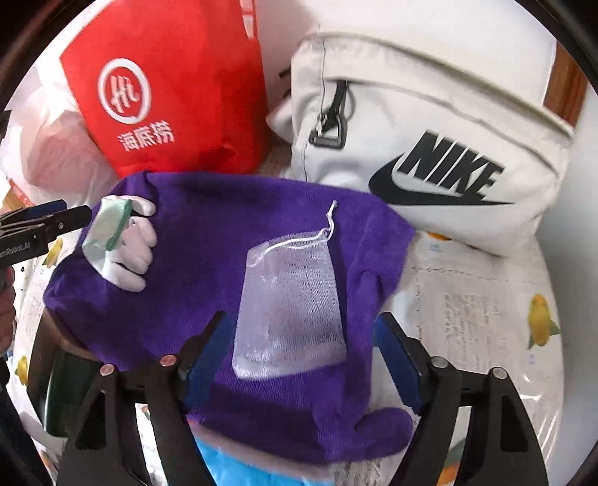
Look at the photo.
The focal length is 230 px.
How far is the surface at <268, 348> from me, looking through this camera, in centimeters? Depth: 14.9cm.
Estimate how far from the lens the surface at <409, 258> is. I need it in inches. Looks like 7.8in.
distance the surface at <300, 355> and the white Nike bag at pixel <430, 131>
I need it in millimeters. Straight line: 192mm.
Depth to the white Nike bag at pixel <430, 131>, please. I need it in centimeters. The white Nike bag at pixel <430, 131> sits about 14.0cm away.
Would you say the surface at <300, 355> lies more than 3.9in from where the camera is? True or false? True
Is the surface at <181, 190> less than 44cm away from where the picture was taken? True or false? True
